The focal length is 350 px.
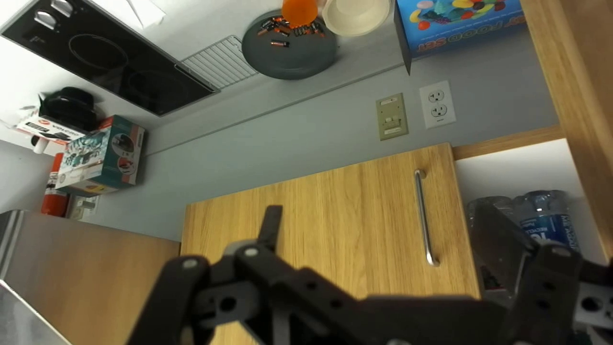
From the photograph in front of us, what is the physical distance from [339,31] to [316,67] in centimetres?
15.0

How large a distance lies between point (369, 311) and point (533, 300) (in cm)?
4.1

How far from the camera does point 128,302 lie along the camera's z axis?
516 millimetres

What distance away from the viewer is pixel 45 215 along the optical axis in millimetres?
447

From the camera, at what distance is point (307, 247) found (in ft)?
1.548

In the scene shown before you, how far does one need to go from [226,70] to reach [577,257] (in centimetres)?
106.7

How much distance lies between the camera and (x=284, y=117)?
107.4 cm

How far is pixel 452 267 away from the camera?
376mm

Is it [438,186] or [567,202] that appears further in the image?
[567,202]

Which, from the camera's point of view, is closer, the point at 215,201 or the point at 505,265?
the point at 505,265

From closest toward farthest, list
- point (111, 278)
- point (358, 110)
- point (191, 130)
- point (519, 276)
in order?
point (519, 276), point (111, 278), point (358, 110), point (191, 130)

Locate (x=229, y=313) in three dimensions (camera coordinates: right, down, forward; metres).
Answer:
(-0.026, 0.046, 0.116)

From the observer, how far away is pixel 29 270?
0.418m

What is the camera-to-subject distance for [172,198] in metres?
1.235

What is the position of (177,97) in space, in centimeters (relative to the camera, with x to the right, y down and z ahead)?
(-44.1, -25.4, 119.0)

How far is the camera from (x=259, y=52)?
0.961m

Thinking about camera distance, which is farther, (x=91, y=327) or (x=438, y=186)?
(x=91, y=327)

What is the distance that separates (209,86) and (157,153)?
0.394 m

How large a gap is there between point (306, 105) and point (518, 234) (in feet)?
3.095

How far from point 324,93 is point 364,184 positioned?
0.614 m

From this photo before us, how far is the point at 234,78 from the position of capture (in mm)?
1109

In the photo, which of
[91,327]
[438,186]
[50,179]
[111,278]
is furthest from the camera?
[50,179]

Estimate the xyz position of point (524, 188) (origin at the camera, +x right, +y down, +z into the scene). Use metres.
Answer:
(0.336, 0.024, 0.545)
